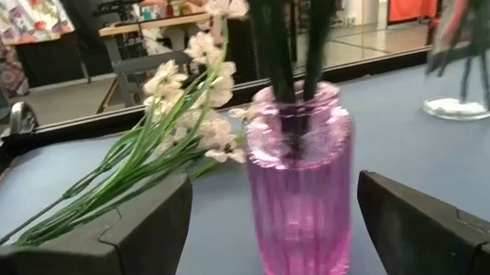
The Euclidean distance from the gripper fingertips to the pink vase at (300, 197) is 11 mm.
